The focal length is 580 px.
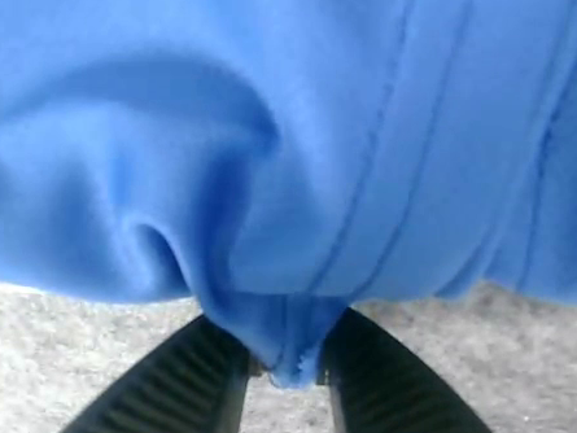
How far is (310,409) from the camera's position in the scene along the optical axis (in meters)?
0.147

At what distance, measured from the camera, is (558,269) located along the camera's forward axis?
8.5cm

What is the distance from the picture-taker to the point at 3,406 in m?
0.173

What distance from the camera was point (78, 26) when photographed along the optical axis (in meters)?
0.083

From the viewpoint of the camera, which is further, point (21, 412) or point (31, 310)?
point (21, 412)

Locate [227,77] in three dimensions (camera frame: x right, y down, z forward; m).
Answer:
(-0.008, -0.019, 0.082)

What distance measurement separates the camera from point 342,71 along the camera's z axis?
75 mm

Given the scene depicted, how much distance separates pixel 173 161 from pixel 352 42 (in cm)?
3.3

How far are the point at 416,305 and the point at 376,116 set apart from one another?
51 mm

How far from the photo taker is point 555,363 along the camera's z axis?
0.389ft

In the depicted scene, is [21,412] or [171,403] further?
[21,412]

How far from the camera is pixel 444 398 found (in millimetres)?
90

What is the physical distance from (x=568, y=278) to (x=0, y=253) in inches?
3.73

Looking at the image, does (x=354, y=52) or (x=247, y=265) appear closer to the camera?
(x=354, y=52)

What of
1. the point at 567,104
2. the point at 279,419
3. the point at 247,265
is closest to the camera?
the point at 567,104

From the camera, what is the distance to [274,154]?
3.36 inches

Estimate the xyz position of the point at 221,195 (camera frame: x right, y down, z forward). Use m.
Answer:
(-0.010, -0.003, 0.091)

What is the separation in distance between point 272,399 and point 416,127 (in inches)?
3.66

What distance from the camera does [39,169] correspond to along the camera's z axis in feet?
0.321

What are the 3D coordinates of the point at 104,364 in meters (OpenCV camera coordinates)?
(-0.045, 0.036, 0.147)

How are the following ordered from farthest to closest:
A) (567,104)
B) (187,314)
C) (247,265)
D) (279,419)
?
1. (279,419)
2. (187,314)
3. (247,265)
4. (567,104)

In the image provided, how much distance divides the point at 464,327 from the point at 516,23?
6.8 cm

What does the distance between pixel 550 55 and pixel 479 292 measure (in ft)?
0.175
